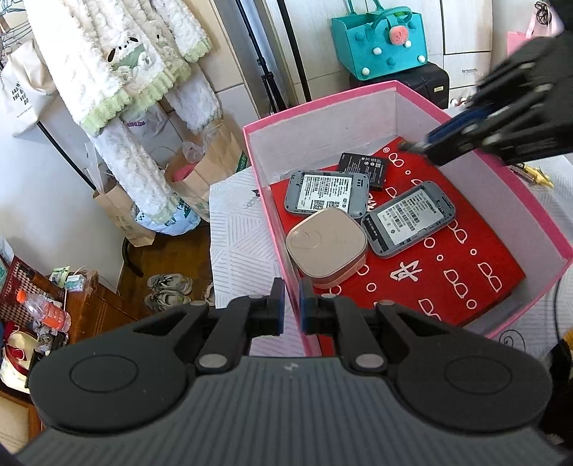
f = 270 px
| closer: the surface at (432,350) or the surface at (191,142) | surface at (432,350) |
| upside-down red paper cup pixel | Not in this picture |
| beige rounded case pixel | (328,247) |
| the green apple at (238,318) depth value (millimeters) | Not visible |
